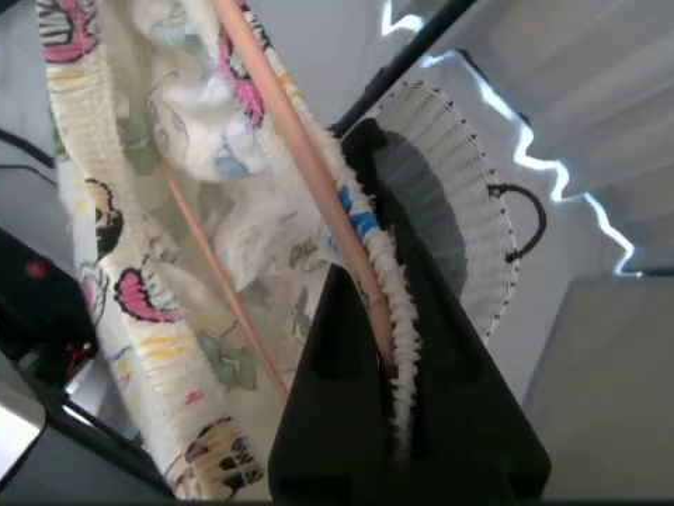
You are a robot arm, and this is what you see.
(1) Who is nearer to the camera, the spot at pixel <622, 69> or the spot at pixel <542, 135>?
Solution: spot at pixel <622, 69>
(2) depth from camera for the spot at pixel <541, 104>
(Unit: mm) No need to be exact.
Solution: 1153
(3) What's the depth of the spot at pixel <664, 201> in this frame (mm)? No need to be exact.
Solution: 1114
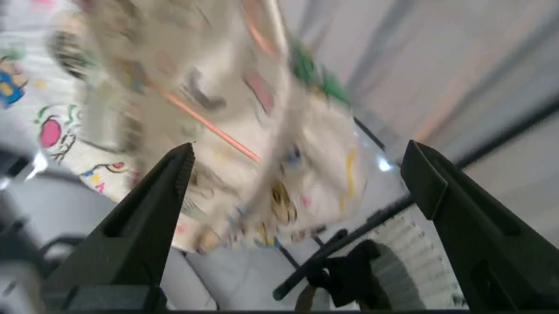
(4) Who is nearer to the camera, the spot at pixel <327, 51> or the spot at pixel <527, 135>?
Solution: spot at pixel <527, 135>
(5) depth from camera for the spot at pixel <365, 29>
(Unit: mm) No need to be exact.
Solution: 1073
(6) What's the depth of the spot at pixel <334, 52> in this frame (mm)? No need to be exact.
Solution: 1251
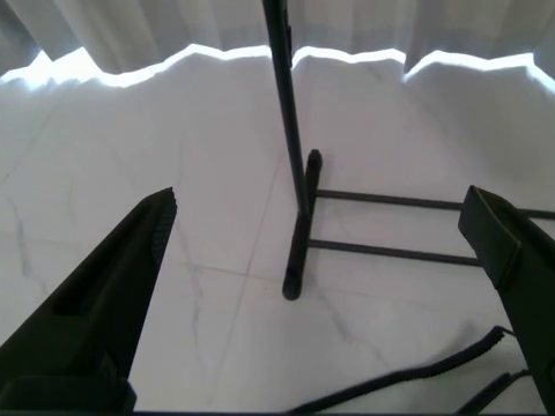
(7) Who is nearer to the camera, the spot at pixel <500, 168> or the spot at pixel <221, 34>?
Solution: spot at pixel <500, 168>
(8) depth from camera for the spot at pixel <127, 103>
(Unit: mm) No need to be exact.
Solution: 1177
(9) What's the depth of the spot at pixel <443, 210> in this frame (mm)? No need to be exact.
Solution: 892
